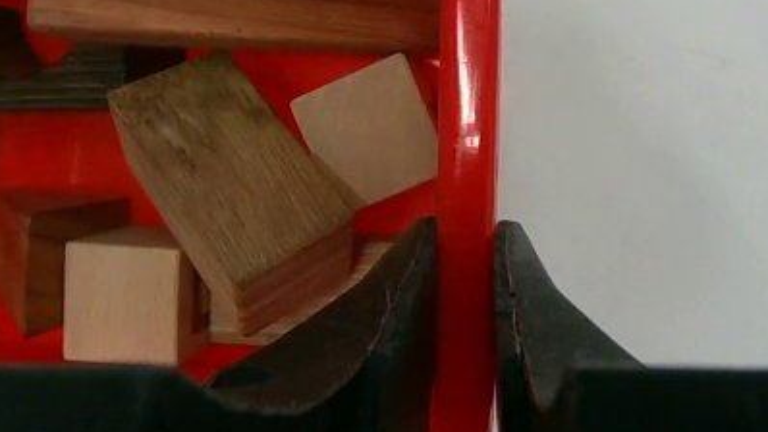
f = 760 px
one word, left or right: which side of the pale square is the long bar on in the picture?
left
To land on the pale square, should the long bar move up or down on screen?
down
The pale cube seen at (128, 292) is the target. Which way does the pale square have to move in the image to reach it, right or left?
left
